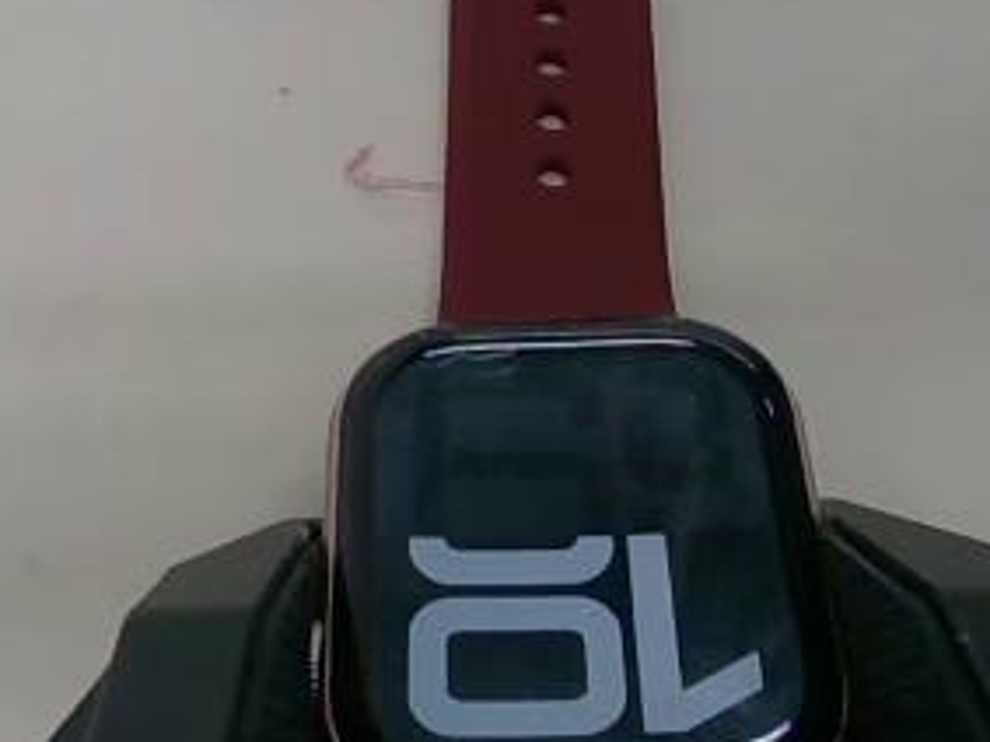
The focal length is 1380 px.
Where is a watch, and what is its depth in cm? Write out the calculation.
Pixel: (575, 600)
Edge pixels: (337, 455), (806, 455)
Apparent size = 806 - 337 = 469 px
Real size ≈ 3.3 cm
Depth = focal length · real size / apparent size = 1380 · 3.3 / 469 = 9.7 cm
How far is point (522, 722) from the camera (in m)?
0.09
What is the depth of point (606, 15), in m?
0.13
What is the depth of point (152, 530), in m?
0.11
